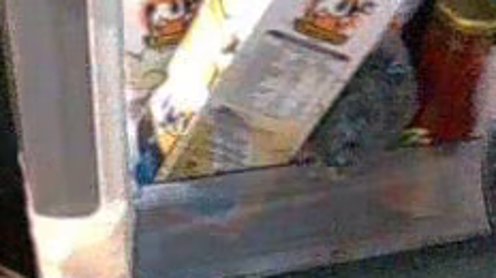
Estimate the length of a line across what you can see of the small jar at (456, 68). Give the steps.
Real span: about 3.5 cm
Endpoints: (421, 58), (479, 75)
Span in the image = sqrt((479 - 421)^2 + (75 - 58)^2) = 60 px
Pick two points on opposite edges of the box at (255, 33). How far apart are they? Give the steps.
Real span: about 9.2 cm
Endpoints: (203, 3), (343, 85)
Span in the image = sqrt((343 - 203)^2 + (85 - 3)^2) = 162 px
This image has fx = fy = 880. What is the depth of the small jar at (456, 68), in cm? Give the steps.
Depth = focal length * real span / span in the image = 880 * 3.5 / 60 = 51.3 cm
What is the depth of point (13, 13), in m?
0.253
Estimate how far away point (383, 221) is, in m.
0.566
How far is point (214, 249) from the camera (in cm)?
54.2
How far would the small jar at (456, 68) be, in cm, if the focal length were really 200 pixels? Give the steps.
Depth = focal length * real span / span in the image = 200 * 3.5 / 60 = 11.7 cm
